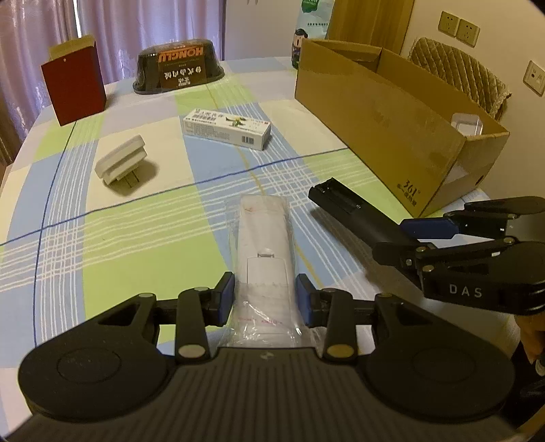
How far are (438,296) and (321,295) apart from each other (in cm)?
7.7

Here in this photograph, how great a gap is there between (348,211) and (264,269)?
102 millimetres

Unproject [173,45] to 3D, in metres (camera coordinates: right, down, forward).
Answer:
(-0.199, -0.365, 0.422)

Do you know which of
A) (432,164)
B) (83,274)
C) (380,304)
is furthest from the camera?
(432,164)

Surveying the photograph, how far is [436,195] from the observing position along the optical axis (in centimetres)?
24.5

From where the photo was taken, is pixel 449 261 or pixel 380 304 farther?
pixel 449 261

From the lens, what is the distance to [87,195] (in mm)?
266

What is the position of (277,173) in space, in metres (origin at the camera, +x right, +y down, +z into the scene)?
(0.013, -0.054, 0.314)

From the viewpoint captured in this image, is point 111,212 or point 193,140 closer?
point 111,212

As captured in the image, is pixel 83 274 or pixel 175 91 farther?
pixel 175 91

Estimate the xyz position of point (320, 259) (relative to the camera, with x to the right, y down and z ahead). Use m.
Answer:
(0.052, 0.041, 0.240)

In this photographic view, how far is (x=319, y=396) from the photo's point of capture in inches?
1.76

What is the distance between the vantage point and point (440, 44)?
22.93 inches

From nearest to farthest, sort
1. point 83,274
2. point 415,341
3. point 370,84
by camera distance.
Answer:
point 415,341, point 83,274, point 370,84

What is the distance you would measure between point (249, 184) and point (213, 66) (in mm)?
354

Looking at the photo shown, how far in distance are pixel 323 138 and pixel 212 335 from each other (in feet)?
1.052

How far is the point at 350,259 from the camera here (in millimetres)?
241

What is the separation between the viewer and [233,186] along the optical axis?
0.964 feet

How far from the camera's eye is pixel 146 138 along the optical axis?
0.346 m

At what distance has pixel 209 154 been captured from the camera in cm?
32.9

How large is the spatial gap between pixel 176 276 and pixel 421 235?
0.220 m

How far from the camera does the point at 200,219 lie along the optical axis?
261 millimetres

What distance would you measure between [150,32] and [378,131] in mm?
1386
